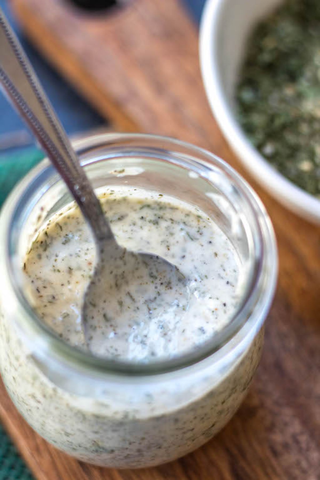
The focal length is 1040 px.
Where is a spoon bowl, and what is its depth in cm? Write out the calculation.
Position in the image: (130, 297)
Endpoints: (85, 337), (169, 262)
Size in pixels = sqrt((169 - 85)^2 + (337 - 262)^2) = 113 px
Physical size ≈ 3.0 cm
Depth = focal length * physical size / size in pixels = 1040 * 3.0 / 113 = 27.6 cm
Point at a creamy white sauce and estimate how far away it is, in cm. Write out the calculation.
Position in the image: (129, 303)
Endpoints: (26, 274), (237, 281)
Size in pixels = sqrt((237 - 26)^2 + (281 - 274)^2) = 211 px
Physical size ≈ 5.7 cm
Depth = focal length * physical size / size in pixels = 1040 * 5.7 / 211 = 28.1 cm
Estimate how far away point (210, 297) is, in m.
0.28
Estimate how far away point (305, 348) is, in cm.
34.2
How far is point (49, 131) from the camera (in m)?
0.26
